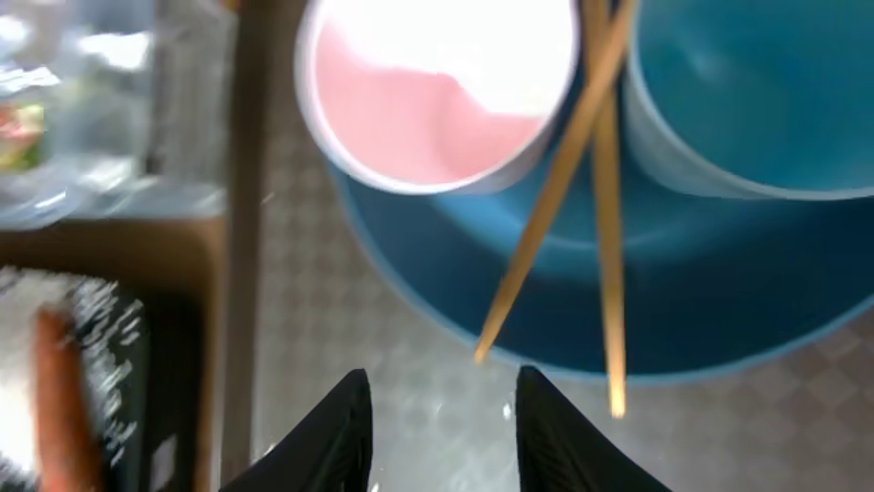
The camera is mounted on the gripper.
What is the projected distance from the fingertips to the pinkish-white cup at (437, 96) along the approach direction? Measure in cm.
6 cm

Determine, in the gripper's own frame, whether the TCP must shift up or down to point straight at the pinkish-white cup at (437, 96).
up

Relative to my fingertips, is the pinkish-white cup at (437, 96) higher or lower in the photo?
higher

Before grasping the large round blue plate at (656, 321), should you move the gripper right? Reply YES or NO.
YES

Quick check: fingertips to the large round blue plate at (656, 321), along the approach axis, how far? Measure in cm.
6 cm

